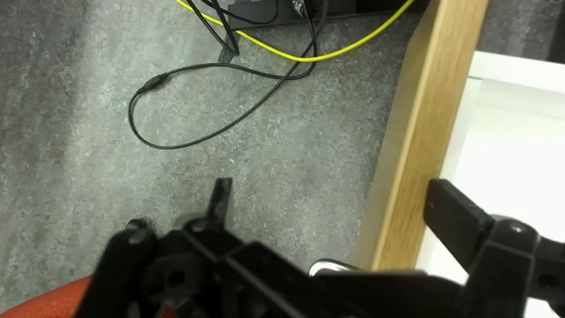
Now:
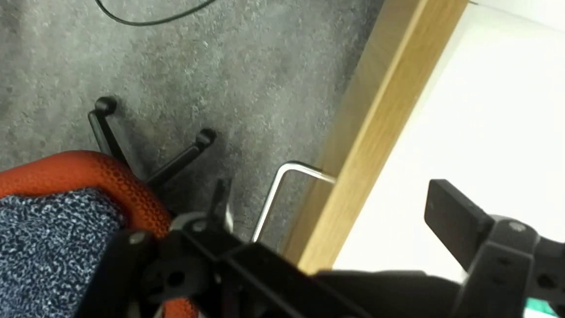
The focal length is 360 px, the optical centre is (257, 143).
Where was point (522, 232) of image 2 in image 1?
on the gripper
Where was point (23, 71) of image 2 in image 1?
[62, 199]
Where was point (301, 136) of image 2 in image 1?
[335, 248]
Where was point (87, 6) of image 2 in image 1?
[124, 135]
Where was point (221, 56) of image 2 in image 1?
[248, 172]
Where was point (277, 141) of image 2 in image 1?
[311, 256]
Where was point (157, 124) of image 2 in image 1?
hidden
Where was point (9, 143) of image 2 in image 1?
[40, 272]
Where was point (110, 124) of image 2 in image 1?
hidden
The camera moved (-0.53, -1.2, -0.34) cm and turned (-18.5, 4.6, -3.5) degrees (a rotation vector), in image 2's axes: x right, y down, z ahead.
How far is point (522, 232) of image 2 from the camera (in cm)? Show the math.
In image 1: it moves with the camera, so can't triangulate
Depth by eye: about 11.1 cm
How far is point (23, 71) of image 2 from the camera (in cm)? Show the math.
In image 1: (62, 199)
Lens distortion: small
With the camera's turn undone = (62, 199) rotated by (18.5, -4.6, 3.5) degrees = (21, 68)
Shift in y = 68 - 71 = -3 px, too small to triangulate
Depth by eye: about 122.0 cm
